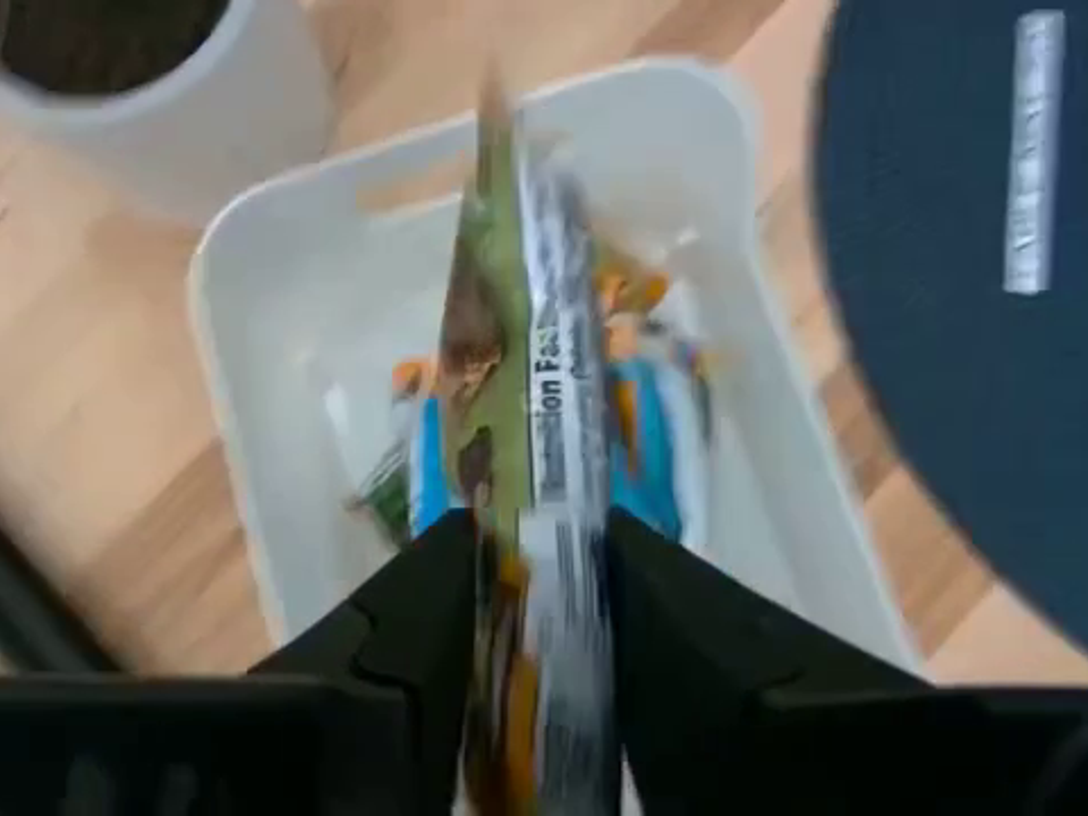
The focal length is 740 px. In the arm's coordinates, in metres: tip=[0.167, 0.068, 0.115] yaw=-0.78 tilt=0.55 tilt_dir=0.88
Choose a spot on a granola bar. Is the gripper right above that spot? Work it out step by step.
Granola bar: pixel (538, 386)
Going straight down, the gripper lands at: (538, 543)
Gap right in the picture: about 0.000 m
Gap up in the picture: about 0.020 m
Picture right, in the arm's axes = (cos(yaw), sin(yaw)) = (cos(-0.78), sin(-0.78)) = (0.711, -0.703)
Picture up, in the arm's axes = (-sin(yaw), cos(yaw)) = (0.703, 0.711)
Move = gap right * picture right + gap up * picture up = 0.000 * (0.711, -0.703) + 0.020 * (0.703, 0.711) = (0.014, 0.014) m
Target = tip + move = (0.167, 0.068) + (0.014, 0.014) = (0.181, 0.082) m
Distance to move = sqrt(0.014^2 + 0.014^2) = 0.01980 m
Lined up (within 0.02 m)? 0.01980 < 0.02, so yes
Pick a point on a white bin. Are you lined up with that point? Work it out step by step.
White bin: pixel (286, 252)
Going straight down, the gripper lands at: (538, 543)
Gap right in the picture: about -0.065 m
Gap up in the picture: about 0.082 m
Picture right, in the arm's axes = (cos(yaw), sin(yaw)) = (cos(-0.78), sin(-0.78)) = (0.711, -0.703)
Picture up, in the arm's axes = (-sin(yaw), cos(yaw)) = (0.703, 0.711)
Move = gap right * picture right + gap up * picture up = -0.065 * (0.711, -0.703) + 0.082 * (0.703, 0.711) = (0.011, 0.104) m
Target = tip + move = (0.167, 0.068) + (0.011, 0.104) = (0.178, 0.172) m
Distance to move = sqrt(0.011^2 + 0.104^2) = 0.105 m
Lined up (within 0.02 m)? 0.105 >= 0.02, so no
